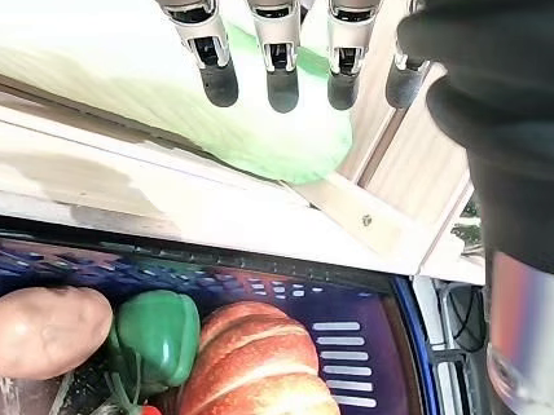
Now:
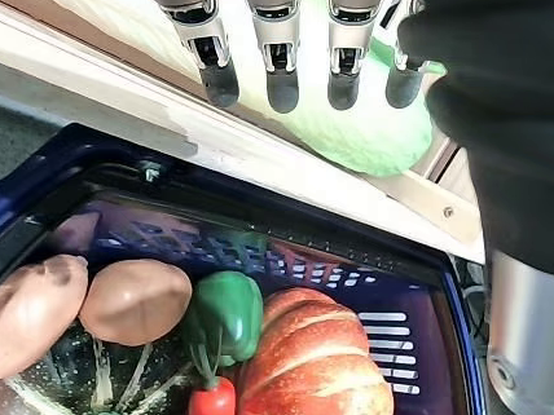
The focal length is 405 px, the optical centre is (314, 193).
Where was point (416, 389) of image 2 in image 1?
[372, 402]
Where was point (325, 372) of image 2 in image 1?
[260, 396]
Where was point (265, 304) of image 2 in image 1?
[205, 322]
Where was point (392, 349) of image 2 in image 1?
[347, 360]
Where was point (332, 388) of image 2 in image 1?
[267, 413]
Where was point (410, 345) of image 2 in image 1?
[365, 356]
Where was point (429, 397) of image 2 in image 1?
[385, 410]
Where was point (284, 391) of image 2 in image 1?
out of view
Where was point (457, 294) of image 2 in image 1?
[411, 300]
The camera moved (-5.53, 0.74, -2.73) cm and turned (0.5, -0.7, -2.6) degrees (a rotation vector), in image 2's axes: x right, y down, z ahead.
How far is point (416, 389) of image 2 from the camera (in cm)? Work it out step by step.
Match in image 1: (372, 402)
Lens distortion: small
Without the rotation = (372, 402) rotated by (-0.5, 0.7, 2.6) degrees = (368, 409)
Disparity in x = 368 − 416 = -48 px
Pixels from centre = 368 − 314 = 54 px
Depth = (focal length × move right − pixels from centre × move ahead) / disparity = (405 × (-5.53) − 54 × (-2.73)) / (-48) = (-2239.65 − (-147.42)) / (-48) = -2092.23 / (-48) = 43.6 cm
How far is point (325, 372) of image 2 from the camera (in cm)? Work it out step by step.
Match in image 1: (260, 396)
Lens distortion: small
Without the rotation = (260, 396) rotated by (-0.5, 0.7, 2.6) degrees = (256, 398)
Disparity in x = 256 − 325 = -69 px
Pixels from centre = 256 − 314 = -58 px
Depth = (focal length × move right − pixels from centre × move ahead) / disparity = (405 × (-5.53) − (-58) × (-2.73)) / (-69) = (-2239.65 − 158.34) / (-69) = -2397.99 / (-69) = 34.8 cm
